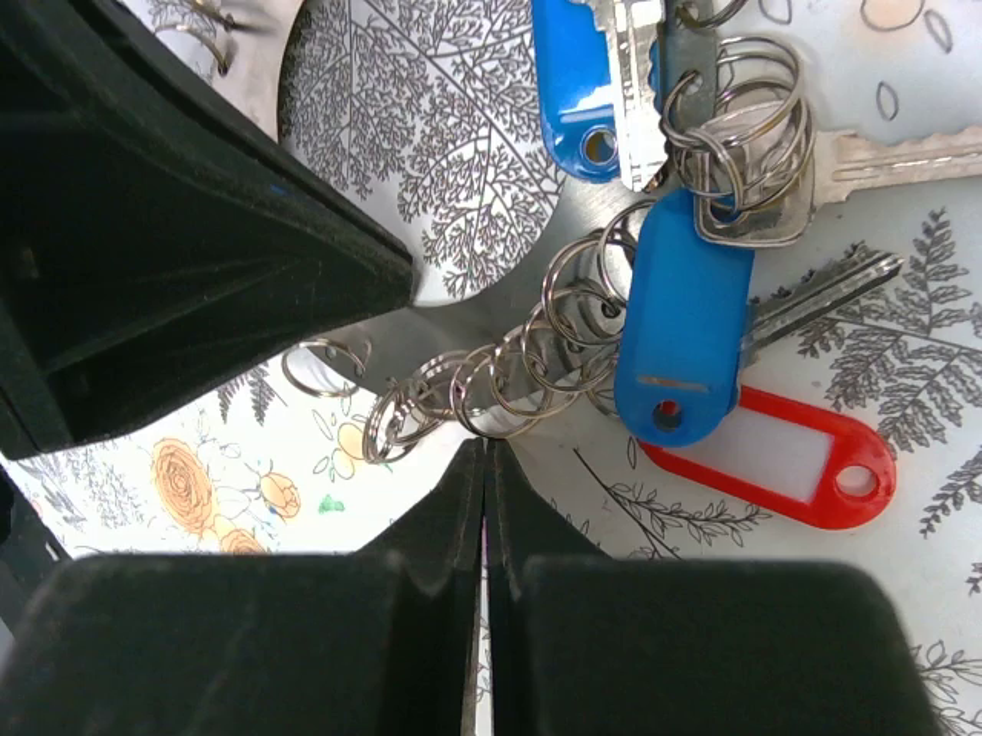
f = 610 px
Which piece, left or right, would the blue-headed key at column 677, row 390 land in if the picture were sliced top to bottom at a point between the blue-headed key at column 677, row 390 and the red tag at column 840, row 499?
=> left
Suppose the image is mirrored across its horizontal midline. Is the blue-headed key at column 677, row 390 then left or right of centre?
=> right
